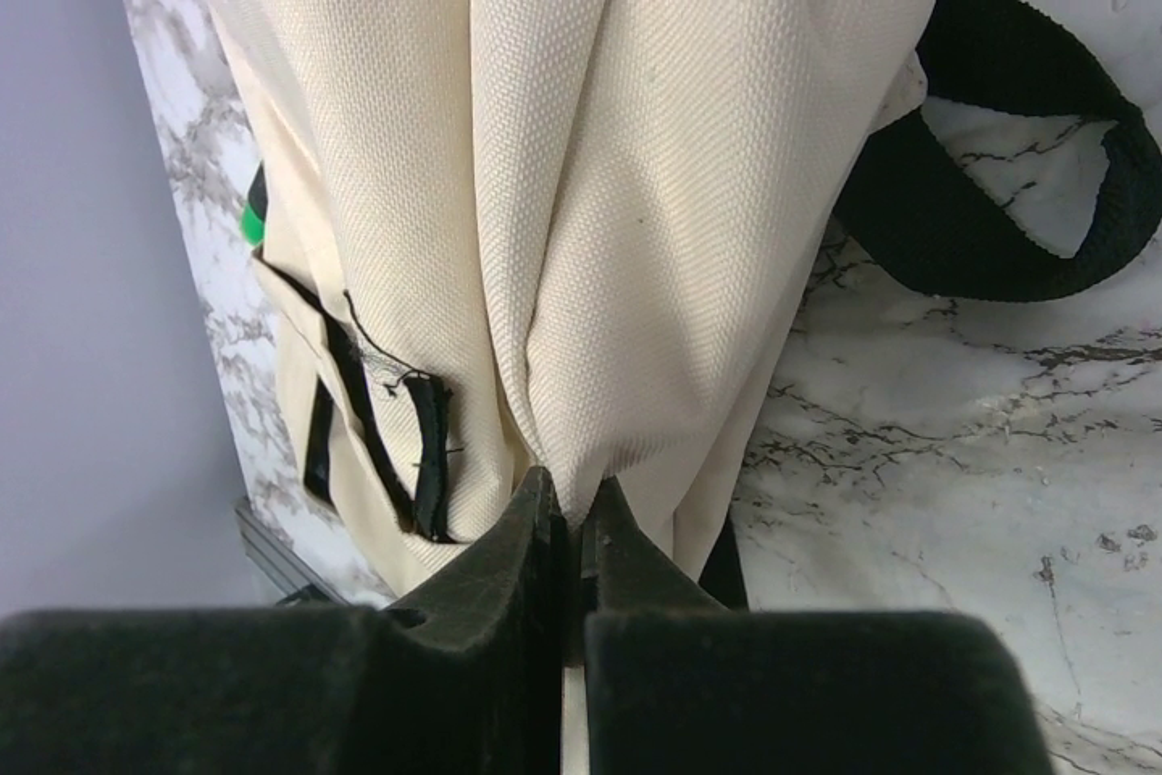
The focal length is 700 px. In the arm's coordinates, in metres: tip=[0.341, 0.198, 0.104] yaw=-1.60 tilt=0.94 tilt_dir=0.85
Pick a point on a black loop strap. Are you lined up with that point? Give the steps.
Black loop strap: pixel (1006, 63)
Spot straight below the gripper: (805, 387)
Offset right in the picture ~ 0.045 m
Offset up in the picture ~ 0.083 m
Picture right, in the arm's axes = (cos(yaw), sin(yaw)) = (cos(-1.60), sin(-1.60)) = (-0.029, -1.000)
Picture up, in the arm's axes = (-sin(yaw), cos(yaw)) = (1.000, -0.029)
Move = offset right * picture right + offset up * picture up = 0.045 * (-0.029, -1.000) + 0.083 * (1.000, -0.029) = (0.082, -0.047) m
New position = tip + move = (0.341, 0.198) + (0.082, -0.047) = (0.423, 0.151) m
Length of the move = sqrt(0.082**2 + (-0.047)**2) = 0.095 m
Lined up (within 0.02 m)? 0.095 >= 0.02, so no
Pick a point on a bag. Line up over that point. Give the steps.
Bag: pixel (555, 178)
Spot straight below the gripper: (805, 387)
Offset right in the picture ~ 0.000 m
Offset up in the picture ~ 0.062 m
Picture right, in the arm's axes = (cos(yaw), sin(yaw)) = (cos(-1.60), sin(-1.60)) = (-0.029, -1.000)
Picture up, in the arm's axes = (-sin(yaw), cos(yaw)) = (1.000, -0.029)
Move = offset right * picture right + offset up * picture up = 0.000 * (-0.029, -1.000) + 0.062 * (1.000, -0.029) = (0.062, -0.002) m
New position = tip + move = (0.341, 0.198) + (0.062, -0.002) = (0.403, 0.196) m
Length of the move = sqrt(0.062**2 + (-0.002)**2) = 0.062 m
Lined up already (within 0.02 m)? 0.062 >= 0.02, so no
